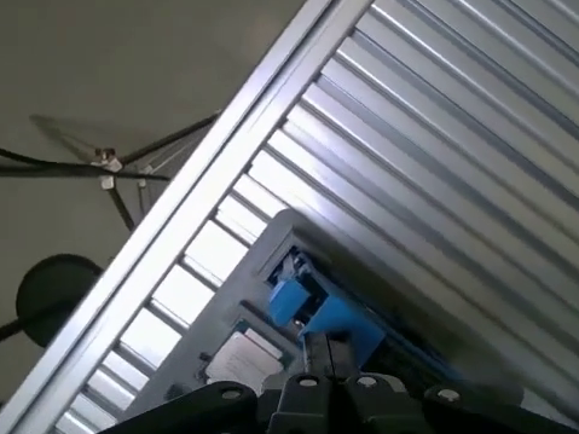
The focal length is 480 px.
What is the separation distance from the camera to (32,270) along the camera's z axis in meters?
1.160

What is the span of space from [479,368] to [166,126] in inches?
39.71

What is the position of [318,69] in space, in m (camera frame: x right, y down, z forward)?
(0.021, -0.105, 0.340)

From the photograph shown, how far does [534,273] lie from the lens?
13.36 inches

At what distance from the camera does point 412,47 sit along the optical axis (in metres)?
0.338

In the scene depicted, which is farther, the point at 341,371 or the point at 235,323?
the point at 235,323

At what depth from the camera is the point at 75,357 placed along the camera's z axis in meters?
0.345

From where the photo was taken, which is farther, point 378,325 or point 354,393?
point 378,325

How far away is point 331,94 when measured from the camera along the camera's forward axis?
0.340 metres

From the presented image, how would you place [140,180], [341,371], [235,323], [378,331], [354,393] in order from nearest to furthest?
[354,393]
[341,371]
[378,331]
[235,323]
[140,180]

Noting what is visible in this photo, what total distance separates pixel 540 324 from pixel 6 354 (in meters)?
1.284

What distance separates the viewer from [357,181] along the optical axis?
13.36 inches

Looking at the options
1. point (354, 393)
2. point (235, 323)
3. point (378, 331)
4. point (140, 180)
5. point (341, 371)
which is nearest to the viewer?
point (354, 393)

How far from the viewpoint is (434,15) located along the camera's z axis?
33.7 cm

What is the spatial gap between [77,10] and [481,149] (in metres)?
1.184

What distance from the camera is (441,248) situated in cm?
33.9

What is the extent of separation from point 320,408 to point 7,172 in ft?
4.321

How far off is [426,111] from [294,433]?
28.4 cm

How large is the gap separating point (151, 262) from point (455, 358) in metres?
0.226

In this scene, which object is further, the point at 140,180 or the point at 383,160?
the point at 140,180

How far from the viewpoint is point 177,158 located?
1149 millimetres

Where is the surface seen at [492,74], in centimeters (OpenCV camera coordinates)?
(14.4, -10.2, 33.7)

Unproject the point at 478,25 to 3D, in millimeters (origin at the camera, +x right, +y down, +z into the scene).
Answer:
(134, -136, 337)
